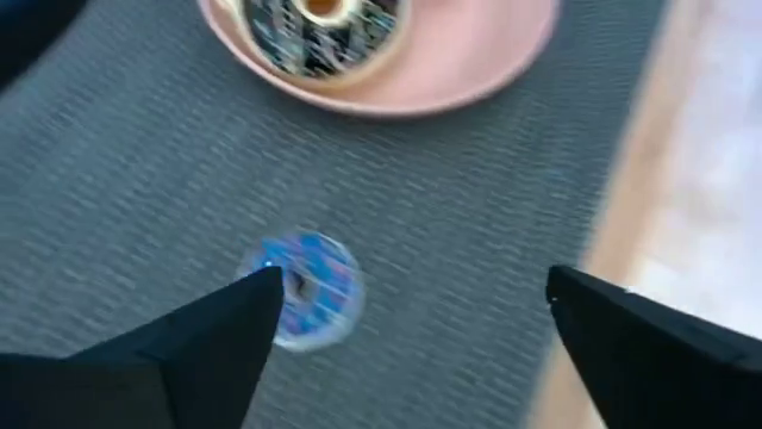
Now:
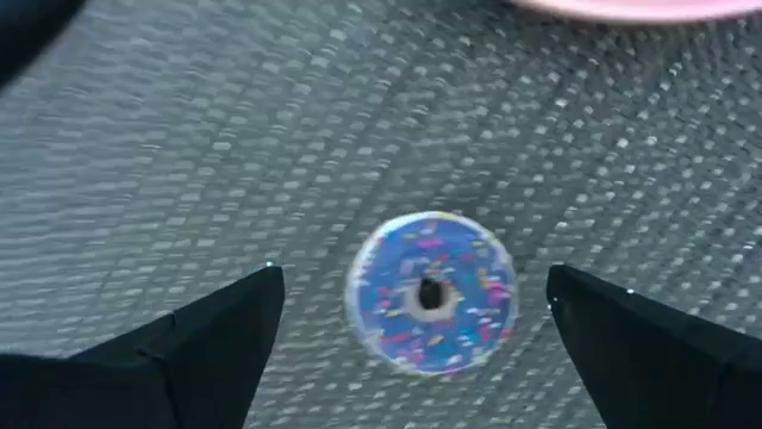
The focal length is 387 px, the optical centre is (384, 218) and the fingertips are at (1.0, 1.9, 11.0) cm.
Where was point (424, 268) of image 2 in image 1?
[293, 265]
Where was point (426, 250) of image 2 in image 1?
[292, 251]
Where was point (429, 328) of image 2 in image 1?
[304, 308]
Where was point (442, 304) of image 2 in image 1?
[310, 292]
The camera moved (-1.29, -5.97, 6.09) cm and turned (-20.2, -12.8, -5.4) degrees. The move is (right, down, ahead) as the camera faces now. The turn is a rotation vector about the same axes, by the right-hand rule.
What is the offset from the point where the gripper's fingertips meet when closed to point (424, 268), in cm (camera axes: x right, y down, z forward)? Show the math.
Same point in image 1: (293, 265)
Lens distortion: small
With the camera's turn undone = (293, 265) rotated by (20.2, 12.8, 5.4) degrees = (383, 122)
Shift in y = 122 - 268 = -146 px
Pixels from centre = 122 - 218 = -96 px
Depth = (focal length · move down - pixels from centre · move ahead) / shift = (387 · (-5.97) - (-96) · 6.09) / (-146) = (-2310.39 - (-584.64)) / (-146) = -1725.75 / (-146) = 11.8 cm
Right of the camera = (x - centre x) · depth / focal length = (424 - 384) · 11.8 / 387 = 1.2 cm
Down from the camera = (y - centre y) · depth / focal length = (268 - 218) · 11.8 / 387 = 1.5 cm
From the fingertips = (right, down, depth) - fingertips = (1.2, 1.5, 11.8) - (1.0, 1.9, 11.0) = (0.2, -0.4, 0.8) cm
If I closed now, would that point be between the fingertips? maybe
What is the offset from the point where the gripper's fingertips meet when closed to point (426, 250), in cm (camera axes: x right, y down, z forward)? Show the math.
Same point in image 1: (292, 251)
Lens distortion: small
With the camera's turn undone = (292, 251) rotated by (20.2, 12.8, 5.4) degrees = (383, 108)
Shift in y = 108 - 250 = -142 px
Pixels from centre = 108 - 218 = -110 px
Depth = (focal length · move down - pixels from centre · move ahead) / shift = (387 · (-5.97) - (-110) · 6.09) / (-142) = (-2310.39 - (-669.9)) / (-142) = -1640.49 / (-142) = 11.6 cm
Right of the camera = (x - centre x) · depth / focal length = (426 - 384) · 11.6 / 387 = 1.3 cm
Down from the camera = (y - centre y) · depth / focal length = (250 - 218) · 11.6 / 387 = 1.0 cm
From the fingertips = (right, down, depth) - fingertips = (1.3, 1.0, 11.6) - (1.0, 1.9, 11.0) = (0.3, -0.9, 0.6) cm
If I closed now, would that point be between the fingertips? maybe
